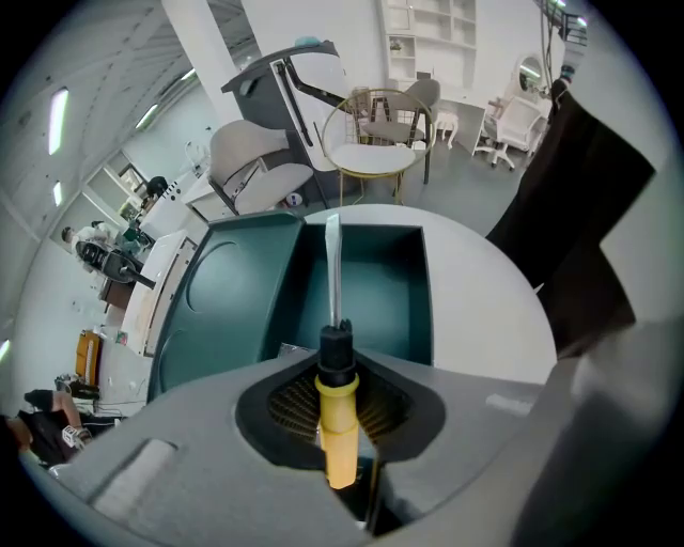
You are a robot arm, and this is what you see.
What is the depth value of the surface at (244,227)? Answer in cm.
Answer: Roughly 17.0 cm.
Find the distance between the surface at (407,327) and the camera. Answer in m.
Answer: Maybe 0.149 m.
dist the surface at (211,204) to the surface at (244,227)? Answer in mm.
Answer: About 2983 mm, straight-line.
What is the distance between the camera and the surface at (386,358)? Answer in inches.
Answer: It's about 3.0 in away.
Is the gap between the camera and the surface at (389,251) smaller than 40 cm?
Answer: yep
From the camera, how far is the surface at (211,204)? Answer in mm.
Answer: Close to 2142 mm.
